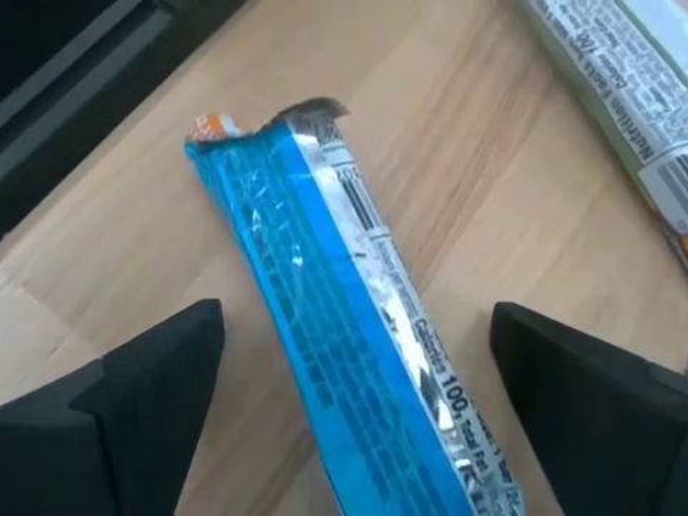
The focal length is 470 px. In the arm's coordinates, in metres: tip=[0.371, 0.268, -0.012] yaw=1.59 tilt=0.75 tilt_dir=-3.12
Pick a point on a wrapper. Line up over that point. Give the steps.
Wrapper: at (412, 456)
Going straight down, the gripper lands at: (360, 337)
Error right in the picture ≈ 0.007 m
Error up in the picture ≈ -0.025 m
Picture right, in the arm's axes = (cos(yaw), sin(yaw)) = (cos(1.59), sin(1.59)) = (-0.019, 1.000)
Picture up, in the arm's axes = (-sin(yaw), cos(yaw)) = (-1.000, -0.019)
Move = error right × picture right + error up × picture up = 0.007 × (-0.019, 1.000) + (-0.025) × (-1.000, -0.019) = (0.025, 0.007) m
New position = tip + move = (0.371, 0.268) + (0.025, 0.007) = (0.396, 0.275) m
Distance to move = √(0.025² + 0.007²) = 0.026 m
Lined up before the move (within 0.02 m)? 0.026 ≥ 0.02, so no
